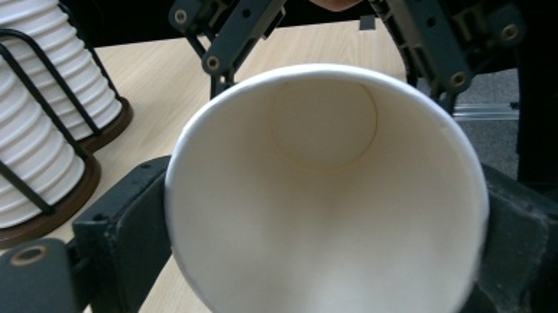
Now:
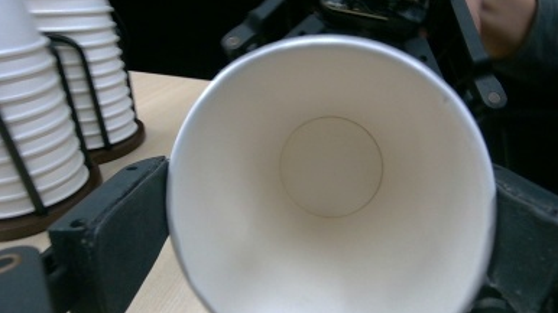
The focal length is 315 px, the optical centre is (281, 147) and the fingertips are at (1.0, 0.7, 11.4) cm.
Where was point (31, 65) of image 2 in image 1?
out of view
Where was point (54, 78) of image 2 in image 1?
[10, 78]
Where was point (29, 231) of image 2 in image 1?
[42, 232]
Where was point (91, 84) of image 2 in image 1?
[56, 73]
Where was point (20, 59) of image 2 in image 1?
out of view
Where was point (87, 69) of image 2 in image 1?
[45, 59]
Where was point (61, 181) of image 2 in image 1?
[57, 177]
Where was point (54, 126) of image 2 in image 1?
[29, 126]
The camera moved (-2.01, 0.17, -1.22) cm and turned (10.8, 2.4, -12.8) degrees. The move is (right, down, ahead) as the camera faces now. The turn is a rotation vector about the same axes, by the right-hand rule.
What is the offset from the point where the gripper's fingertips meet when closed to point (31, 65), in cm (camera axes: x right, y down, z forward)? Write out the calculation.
Same point in image 1: out of view, so can't triangulate
Estimated depth ≈ 21.5 cm
Right of the camera ≈ -17.3 cm
Down from the camera ≈ -5.7 cm
Offset = (right, down, depth) − fingertips = (-17.3, -5.7, 21.5) − (1.0, 0.7, 11.4) = (-18.3, -6.4, 10.1) cm
Is that point where the fingertips would close? no
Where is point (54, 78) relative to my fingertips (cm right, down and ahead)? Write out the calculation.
Same point in image 1: (10, 78)
Lens distortion: small
Corrected for the turn = (10, 78) rotated by (-10.8, -2.4, 12.8) degrees = (14, 78)
Parallax in x = 14 − 54 = -40 px
Pixels from centre = 14 − 281 = -267 px
Depth = (focal length × move right − pixels from centre × move ahead) ÷ parallax = (315 × (-2.01) − (-267) × (-1.22)) ÷ (-40) = (-633.15 − 325.74) ÷ (-40) = -958.89 ÷ (-40) = 24.0 cm
Right of the camera ≈ -17.6 cm
Down from the camera ≈ -5.3 cm
Offset = (right, down, depth) − fingertips = (-17.6, -5.3, 24.0) − (1.0, 0.7, 11.4) = (-18.6, -6.0, 12.6) cm
Is that point where the fingertips would close? no
